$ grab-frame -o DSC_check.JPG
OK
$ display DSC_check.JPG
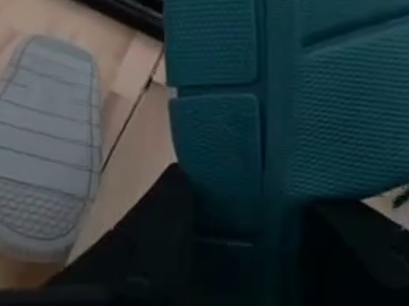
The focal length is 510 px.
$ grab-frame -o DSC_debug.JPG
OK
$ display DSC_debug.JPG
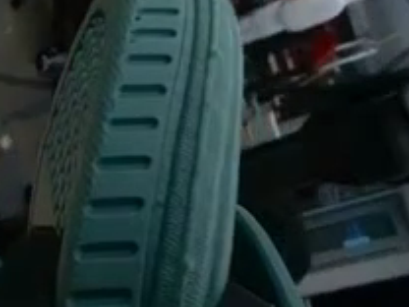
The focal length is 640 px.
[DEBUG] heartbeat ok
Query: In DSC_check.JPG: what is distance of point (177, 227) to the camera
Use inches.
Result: 3.0 in from the camera.
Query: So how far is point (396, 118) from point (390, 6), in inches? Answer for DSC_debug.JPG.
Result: approx 182.4 in
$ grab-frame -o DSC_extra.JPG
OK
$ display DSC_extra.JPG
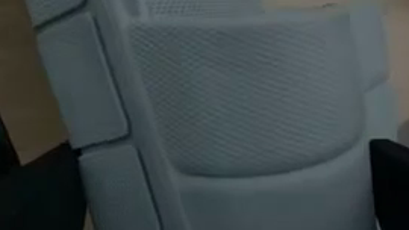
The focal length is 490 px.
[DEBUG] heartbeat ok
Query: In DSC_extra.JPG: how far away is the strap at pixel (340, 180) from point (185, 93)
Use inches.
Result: That's roughly 1.3 in.
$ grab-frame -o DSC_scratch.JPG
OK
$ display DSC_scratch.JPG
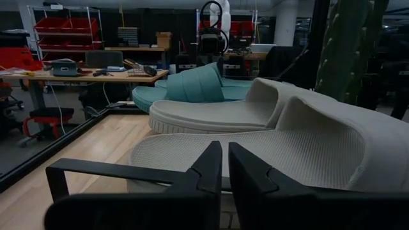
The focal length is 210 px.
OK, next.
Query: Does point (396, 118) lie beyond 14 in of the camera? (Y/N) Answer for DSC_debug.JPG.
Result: Y.
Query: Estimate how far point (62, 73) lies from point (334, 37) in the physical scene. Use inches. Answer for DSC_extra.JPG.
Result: Best guess: 2.1 in.
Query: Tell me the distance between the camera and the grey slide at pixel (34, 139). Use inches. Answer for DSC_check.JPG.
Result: Roughly 15.0 in from the viewpoint.
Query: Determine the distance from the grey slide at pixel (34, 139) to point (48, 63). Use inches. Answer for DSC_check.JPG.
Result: roughly 4.3 in
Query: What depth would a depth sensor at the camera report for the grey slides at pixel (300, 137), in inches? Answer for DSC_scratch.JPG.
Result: Estimated at 6.8 in.
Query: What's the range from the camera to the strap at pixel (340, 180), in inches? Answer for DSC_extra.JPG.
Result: The strap at pixel (340, 180) sits about 3.6 in away.
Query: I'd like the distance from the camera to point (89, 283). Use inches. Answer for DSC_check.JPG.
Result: Estimated at 2.4 in.
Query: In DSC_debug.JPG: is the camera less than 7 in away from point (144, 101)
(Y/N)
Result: Y.
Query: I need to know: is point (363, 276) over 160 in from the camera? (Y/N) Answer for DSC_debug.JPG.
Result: Y.
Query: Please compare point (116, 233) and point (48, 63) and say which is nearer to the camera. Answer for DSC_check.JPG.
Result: Point (116, 233) is closest.
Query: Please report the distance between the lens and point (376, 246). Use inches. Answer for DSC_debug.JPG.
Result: 218.9 in from the camera.
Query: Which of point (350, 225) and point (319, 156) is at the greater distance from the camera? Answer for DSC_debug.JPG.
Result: The farther one is point (350, 225).
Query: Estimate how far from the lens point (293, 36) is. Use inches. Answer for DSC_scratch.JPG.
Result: I'd estimate 189.8 in.
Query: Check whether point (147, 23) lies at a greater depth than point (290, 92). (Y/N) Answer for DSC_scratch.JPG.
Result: Y.
